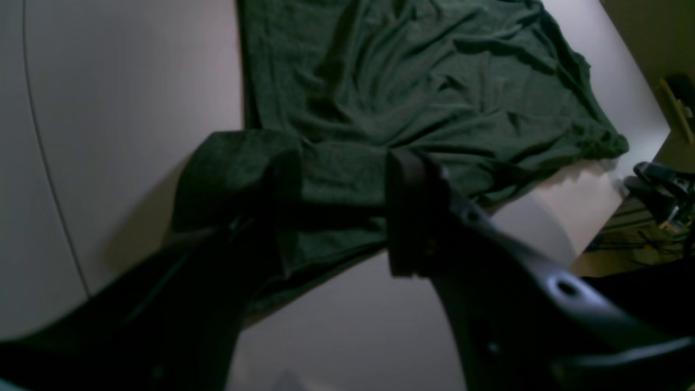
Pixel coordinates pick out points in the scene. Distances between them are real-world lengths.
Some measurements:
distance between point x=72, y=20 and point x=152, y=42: 4 cm
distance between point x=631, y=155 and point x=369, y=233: 59 cm
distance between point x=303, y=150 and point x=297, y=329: 11 cm
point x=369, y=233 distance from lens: 21 cm
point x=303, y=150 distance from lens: 19 cm
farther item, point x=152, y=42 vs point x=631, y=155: point x=631, y=155
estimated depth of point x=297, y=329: 17 cm
